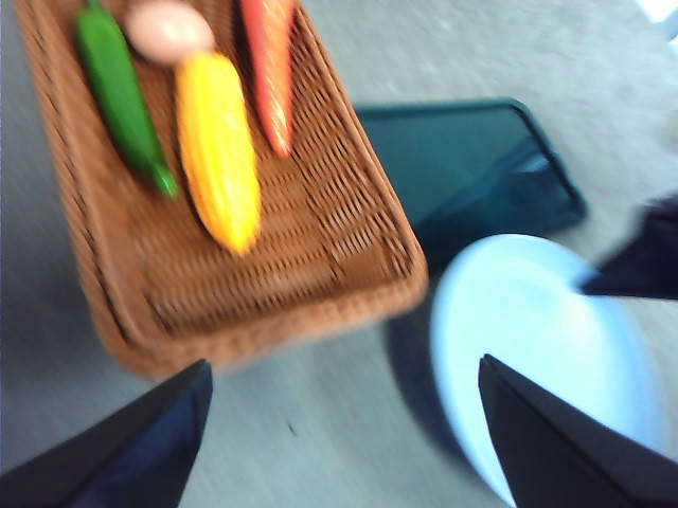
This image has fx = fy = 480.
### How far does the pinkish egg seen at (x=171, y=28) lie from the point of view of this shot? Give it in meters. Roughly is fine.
It's roughly 0.34 m from the lens.

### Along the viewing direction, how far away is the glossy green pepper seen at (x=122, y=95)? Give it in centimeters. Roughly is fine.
Around 31 cm.

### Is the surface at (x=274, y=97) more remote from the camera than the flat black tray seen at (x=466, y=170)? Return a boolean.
false

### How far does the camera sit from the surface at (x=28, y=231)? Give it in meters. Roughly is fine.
I'd say 0.29 m.

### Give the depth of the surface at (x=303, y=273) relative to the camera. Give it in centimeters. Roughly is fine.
That's 34 cm.

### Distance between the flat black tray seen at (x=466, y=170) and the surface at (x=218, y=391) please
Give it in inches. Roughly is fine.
It comes to 12 in.

